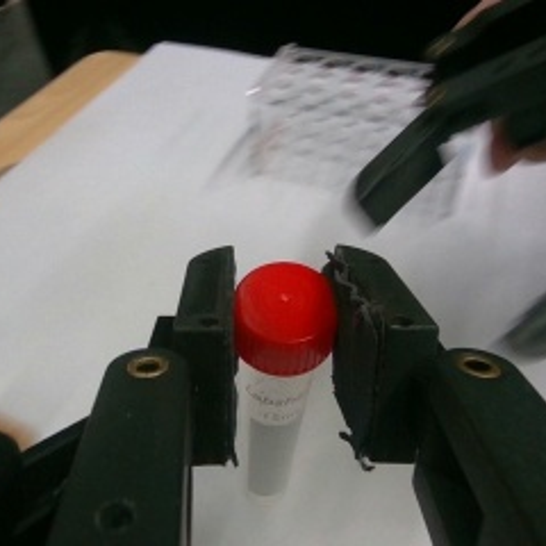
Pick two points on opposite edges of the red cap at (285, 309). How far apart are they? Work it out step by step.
True size ≈ 2.3 cm
Edge pixels: (285, 262), (285, 374)
Apparent size = 374 - 262 = 112 px
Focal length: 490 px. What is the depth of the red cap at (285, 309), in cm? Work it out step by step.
Distance = focal length * true size / apparent size = 490 * 2.3 / 112 = 10.1 cm
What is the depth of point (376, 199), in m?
0.179
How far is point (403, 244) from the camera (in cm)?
34.3
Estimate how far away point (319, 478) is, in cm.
24.2
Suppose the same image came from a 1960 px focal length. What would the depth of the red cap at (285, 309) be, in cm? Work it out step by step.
Distance = focal length * true size / apparent size = 1960 * 2.3 / 112 = 40.2 cm
